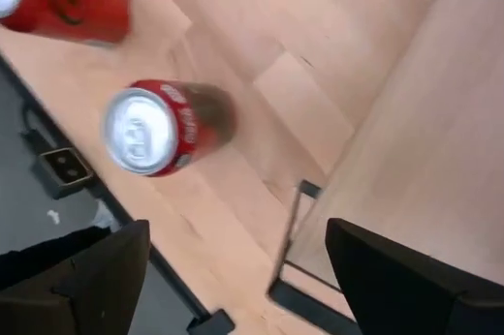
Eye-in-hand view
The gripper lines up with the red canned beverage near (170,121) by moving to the left.
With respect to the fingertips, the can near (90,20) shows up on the left side of the frame.
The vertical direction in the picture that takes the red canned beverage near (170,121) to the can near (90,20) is up.
